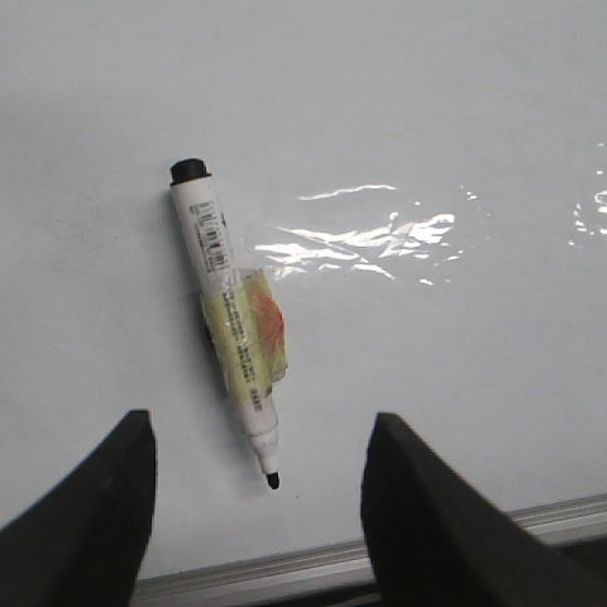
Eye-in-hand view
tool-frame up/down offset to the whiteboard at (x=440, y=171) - Up by 2.4 centimetres
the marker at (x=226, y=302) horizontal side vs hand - Left
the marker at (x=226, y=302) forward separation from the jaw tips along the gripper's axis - 11.1 centimetres
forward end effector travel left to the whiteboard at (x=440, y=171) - 15.1 centimetres
